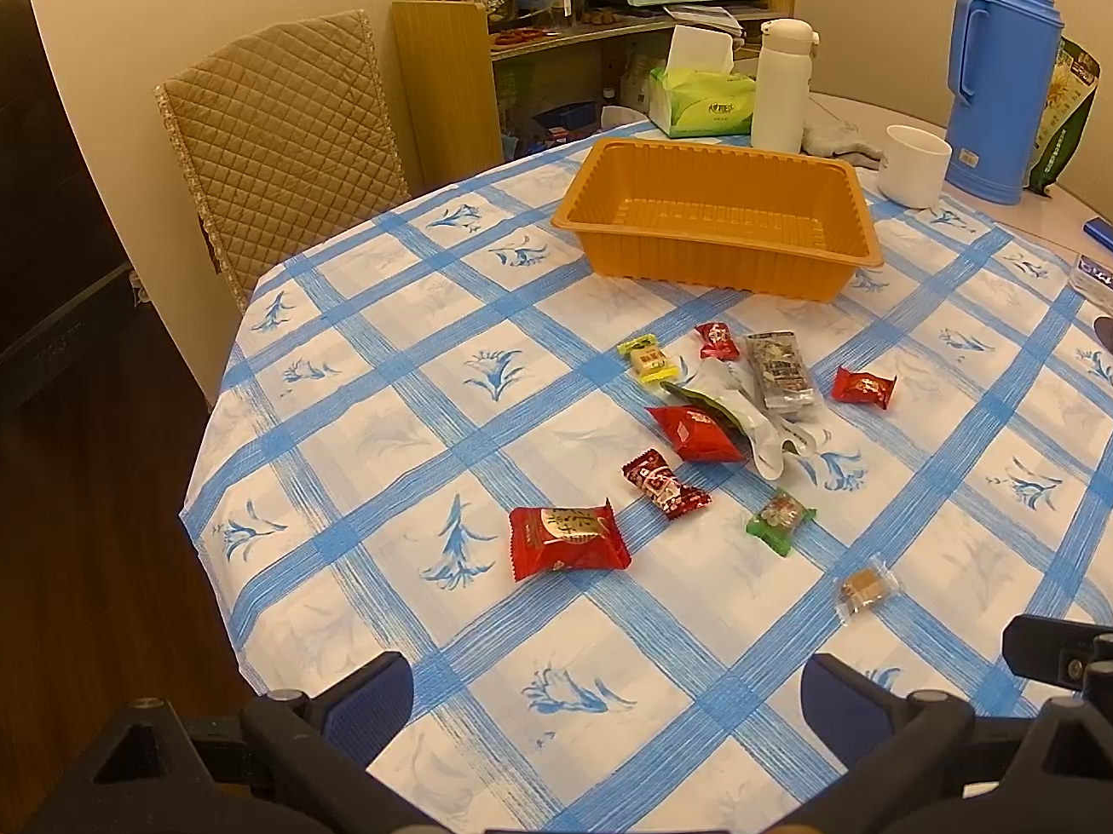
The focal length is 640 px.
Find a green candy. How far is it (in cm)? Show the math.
Position in the image: (781, 520)
Endpoints: (764, 543), (796, 499)
Size in pixels = sqrt((796 - 764)^2 + (543 - 499)^2) = 54 px
Physical size: about 3.4 cm
Distance = focal length * physical size / size in pixels = 640 * 3.4 / 54 = 40.3 cm
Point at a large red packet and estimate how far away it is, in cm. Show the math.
Position in the image: (568, 541)
Endpoints: (509, 545), (619, 533)
Size in pixels = sqrt((619 - 509)^2 + (545 - 533)^2) = 111 px
Physical size: about 6.4 cm
Distance = focal length * physical size / size in pixels = 640 * 6.4 / 111 = 36.9 cm
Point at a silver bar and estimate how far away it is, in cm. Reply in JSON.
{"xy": [782, 370], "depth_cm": 44.2}
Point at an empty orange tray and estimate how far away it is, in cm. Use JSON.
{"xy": [713, 214], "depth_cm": 61.5}
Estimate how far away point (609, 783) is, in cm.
30.3
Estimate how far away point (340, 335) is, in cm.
51.9
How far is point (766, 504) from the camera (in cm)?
39.7
